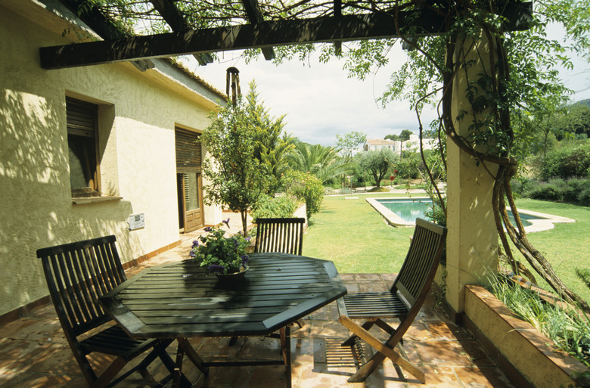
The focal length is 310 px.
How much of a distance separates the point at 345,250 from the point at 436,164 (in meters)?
2.77

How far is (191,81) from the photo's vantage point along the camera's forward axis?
6.89 m

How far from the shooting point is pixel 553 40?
8.93ft

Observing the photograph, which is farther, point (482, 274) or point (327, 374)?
point (482, 274)

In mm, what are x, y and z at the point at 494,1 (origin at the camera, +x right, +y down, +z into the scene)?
(1767, -1710, 2779)

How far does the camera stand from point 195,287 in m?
2.20

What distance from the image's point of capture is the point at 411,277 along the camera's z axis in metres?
2.56

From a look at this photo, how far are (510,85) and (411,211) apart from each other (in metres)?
11.8

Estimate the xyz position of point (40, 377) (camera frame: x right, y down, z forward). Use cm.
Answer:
(-190, 137, 234)

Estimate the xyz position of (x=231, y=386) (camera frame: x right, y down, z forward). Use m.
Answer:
(-0.45, 1.35, 2.21)

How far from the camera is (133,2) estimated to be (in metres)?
3.37

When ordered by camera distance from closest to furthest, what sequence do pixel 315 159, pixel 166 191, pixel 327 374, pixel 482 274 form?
pixel 327 374
pixel 482 274
pixel 166 191
pixel 315 159

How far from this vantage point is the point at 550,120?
289cm

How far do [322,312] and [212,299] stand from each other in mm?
1751

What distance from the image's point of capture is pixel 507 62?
284 cm

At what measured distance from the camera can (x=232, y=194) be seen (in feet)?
17.6

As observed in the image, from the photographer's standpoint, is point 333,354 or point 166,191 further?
point 166,191

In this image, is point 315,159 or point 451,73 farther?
point 315,159

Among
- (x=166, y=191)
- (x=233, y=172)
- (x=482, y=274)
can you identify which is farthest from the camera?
(x=166, y=191)

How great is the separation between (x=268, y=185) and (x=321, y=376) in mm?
3814

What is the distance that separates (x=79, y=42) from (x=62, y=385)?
3603mm

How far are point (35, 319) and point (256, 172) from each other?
3.45 meters

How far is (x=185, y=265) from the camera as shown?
272 cm
